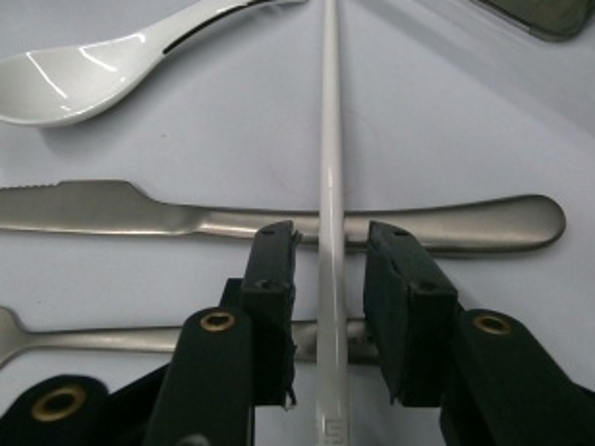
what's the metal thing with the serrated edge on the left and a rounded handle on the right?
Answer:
it's a table knife.
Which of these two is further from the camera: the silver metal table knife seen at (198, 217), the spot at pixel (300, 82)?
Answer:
the spot at pixel (300, 82)
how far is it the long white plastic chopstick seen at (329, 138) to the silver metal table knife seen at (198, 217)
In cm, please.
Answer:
5.2 cm
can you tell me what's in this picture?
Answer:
a black gripper is positioned around a long white chopstick, with a white spoon, a metal table knife and another metal utensil lying on a pale surface.
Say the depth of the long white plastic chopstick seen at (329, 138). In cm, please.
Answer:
14.5 cm
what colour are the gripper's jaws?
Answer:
the gripper's jaws are black.
